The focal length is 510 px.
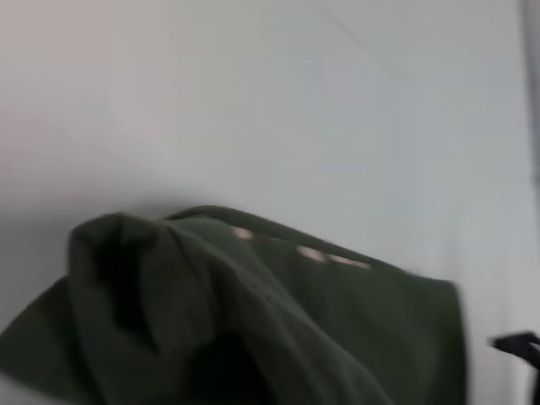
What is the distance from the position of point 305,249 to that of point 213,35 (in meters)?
0.17

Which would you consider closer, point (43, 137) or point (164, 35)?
point (43, 137)

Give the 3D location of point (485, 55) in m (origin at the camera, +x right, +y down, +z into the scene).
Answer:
(0.323, -0.220, 0.758)

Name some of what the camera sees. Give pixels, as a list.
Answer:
- shirt [337, 321]

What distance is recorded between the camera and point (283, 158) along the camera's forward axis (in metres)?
0.39

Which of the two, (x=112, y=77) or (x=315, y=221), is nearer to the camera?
(x=112, y=77)

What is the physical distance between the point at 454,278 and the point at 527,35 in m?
0.61

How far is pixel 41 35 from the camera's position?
0.26 metres

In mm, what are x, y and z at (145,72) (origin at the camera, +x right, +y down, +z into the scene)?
(-70, -79, 307)

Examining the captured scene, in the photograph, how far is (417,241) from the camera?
515mm

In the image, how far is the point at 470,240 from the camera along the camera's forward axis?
612 millimetres

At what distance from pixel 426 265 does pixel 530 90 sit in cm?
54.7

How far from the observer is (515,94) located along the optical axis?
0.83 metres

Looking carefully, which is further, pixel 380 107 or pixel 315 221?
pixel 380 107

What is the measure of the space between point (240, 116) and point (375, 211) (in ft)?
0.57

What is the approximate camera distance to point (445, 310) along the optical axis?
1.733ft

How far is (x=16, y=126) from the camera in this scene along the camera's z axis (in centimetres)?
24.7

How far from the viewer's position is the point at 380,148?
1.617 ft
